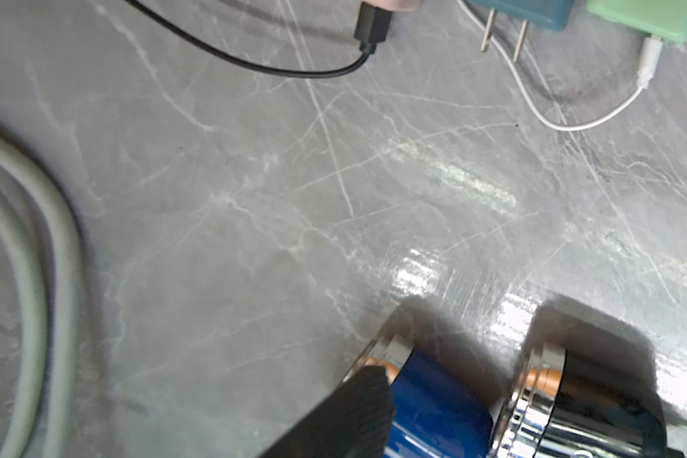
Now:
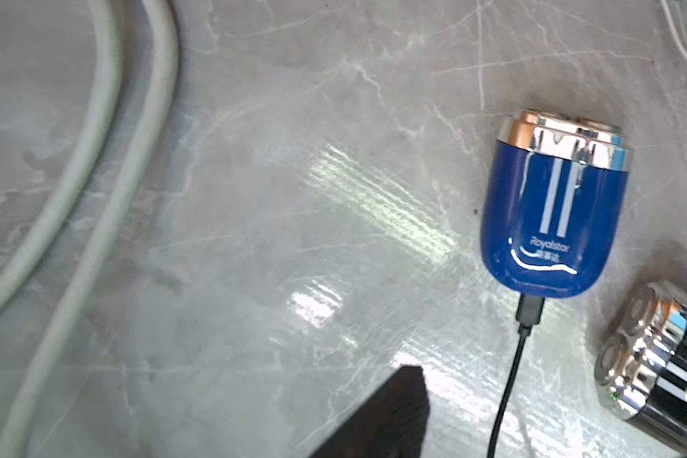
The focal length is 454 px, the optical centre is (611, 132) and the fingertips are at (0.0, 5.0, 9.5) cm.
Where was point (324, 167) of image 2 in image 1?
[227, 295]
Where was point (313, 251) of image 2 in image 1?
[241, 367]
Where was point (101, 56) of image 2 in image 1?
[8, 246]
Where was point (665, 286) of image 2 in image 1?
[542, 353]
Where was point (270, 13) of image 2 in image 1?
[136, 166]
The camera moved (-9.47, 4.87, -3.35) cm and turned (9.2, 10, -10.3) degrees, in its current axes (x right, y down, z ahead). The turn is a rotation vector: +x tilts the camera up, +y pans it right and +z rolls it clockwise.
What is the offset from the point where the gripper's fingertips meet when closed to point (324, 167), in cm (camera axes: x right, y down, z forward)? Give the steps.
In image 1: (227, 295)
Lens distortion: small
Without the rotation = (227, 295) rotated by (-9.2, -10, 10.3) degrees = (-11, 325)
Shift in x = -11 − 324 = -335 px
Pixels from centre = -11 − 611 = -622 px
Depth = (focal length × move right − pixels from centre × move ahead) / shift = (454 × (-9.47) − (-622) × (-3.35)) / (-335) = (-4299.38 − 2083.7) / (-335) = -6383.08 / (-335) = 19.1 cm
Right of the camera = (x − centre x) × depth / focal length = (324 − 611) × 19.1 / 454 = -12.1 cm
Down from the camera = (y − centre y) × depth / focal length = (167 − 132) × 19.1 / 454 = 1.5 cm
Offset = (right, down, depth) − fingertips = (-12.1, 1.5, 19.1) − (0.0, 5.0, 9.5) = (-12.1, -3.5, 9.6) cm
Between the fingers? no
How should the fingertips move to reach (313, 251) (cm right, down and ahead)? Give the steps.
In image 1: (241, 367)
Lens distortion: small
Without the rotation = (241, 367) rotated by (-9.2, -10, 10.3) degrees = (-28, 427)
Shift in x = -28 − 313 = -341 px
Pixels from centre = -28 − 611 = -639 px
Depth = (focal length × move right − pixels from centre × move ahead) / shift = (454 × (-9.47) − (-639) × (-3.35)) / (-341) = (-4299.38 − 2140.65) / (-341) = -6440.03 / (-341) = 18.9 cm
Right of the camera ≈ -12.4 cm
Down from the camera ≈ 4.7 cm
Offset = (right, down, depth) − fingertips = (-12.4, 4.7, 18.9) − (0.0, 5.0, 9.5) = (-12.4, -0.3, 9.4) cm
Between the fingers? no
